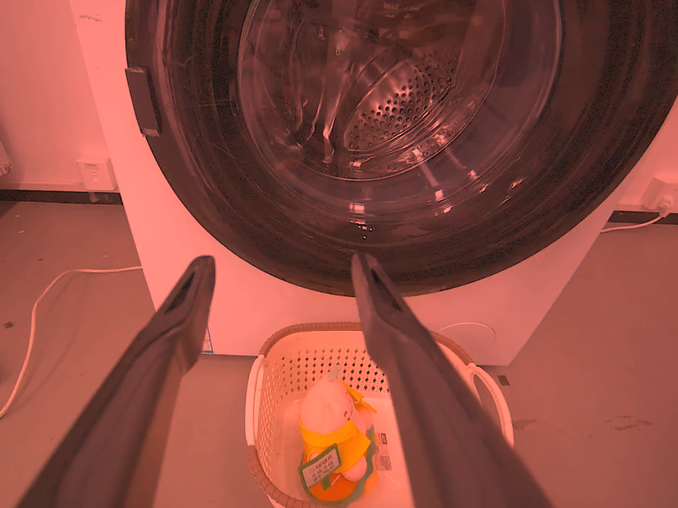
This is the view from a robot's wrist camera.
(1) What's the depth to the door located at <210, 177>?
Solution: 342 millimetres
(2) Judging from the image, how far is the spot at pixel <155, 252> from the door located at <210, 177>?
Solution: 165 millimetres
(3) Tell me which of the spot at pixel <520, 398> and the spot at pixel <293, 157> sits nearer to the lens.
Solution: The spot at pixel <293, 157>
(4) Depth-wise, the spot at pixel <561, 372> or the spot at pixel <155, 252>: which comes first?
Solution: The spot at pixel <155, 252>
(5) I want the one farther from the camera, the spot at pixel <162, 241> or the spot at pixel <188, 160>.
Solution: The spot at pixel <162, 241>
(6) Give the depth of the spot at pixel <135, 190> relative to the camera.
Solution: 376 millimetres
